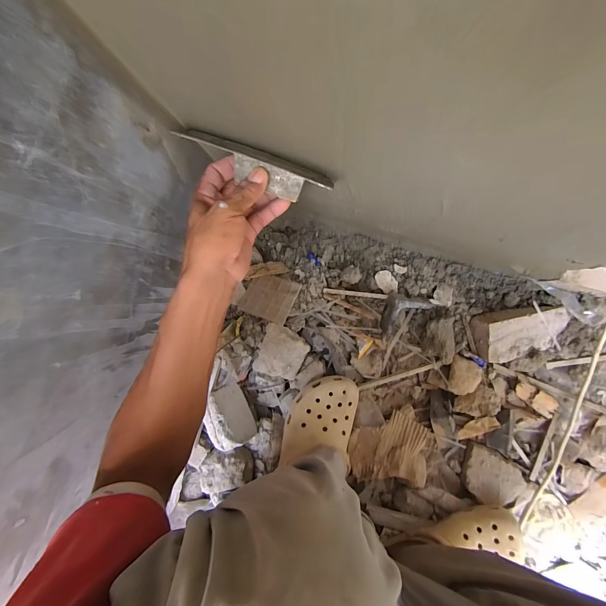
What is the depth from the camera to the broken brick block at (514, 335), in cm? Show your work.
Edge pixels: (472, 335), (570, 318)
Real size across the line of sight ~ 17.1 cm
Apparent size = sqrt((570 - 472)**2 + (335 - 318)**2) = 99 px
Focal length ~ 310 px
Depth = focal length * real size / apparent size = 310 * 17.1 / 99 = 53.5 cm
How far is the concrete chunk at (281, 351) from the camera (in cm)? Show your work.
Edge pixels: (288, 328), (271, 377)
Real size across the line of sight ~ 9.3 cm
Apparent size = sqrt((288 - 271)**2 + (377 - 328)**2) = 52 px
Depth = focal length * real size / apparent size = 310 * 9.3 / 52 = 55.4 cm
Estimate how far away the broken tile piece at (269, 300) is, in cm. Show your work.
Edge pixels: (246, 288), (293, 306)
Real size across the line of sight ~ 9.1 cm
Apparent size = sqrt((293 - 246)**2 + (306 - 288)**2) = 50 px
Depth = focal length * real size / apparent size = 310 * 9.1 / 50 = 56.4 cm
